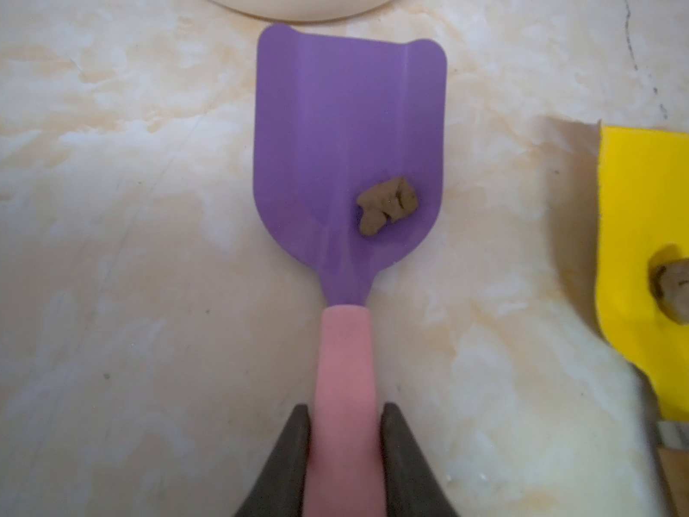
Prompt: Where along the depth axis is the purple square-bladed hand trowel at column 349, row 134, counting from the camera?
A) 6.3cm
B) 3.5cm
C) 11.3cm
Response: C

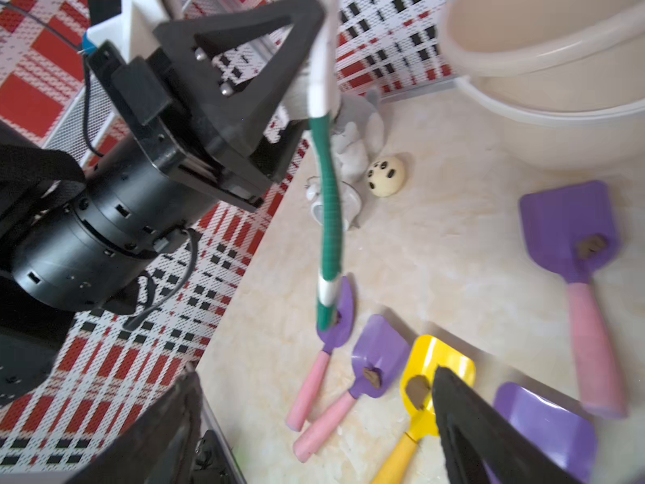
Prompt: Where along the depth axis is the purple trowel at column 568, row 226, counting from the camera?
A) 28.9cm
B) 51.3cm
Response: A

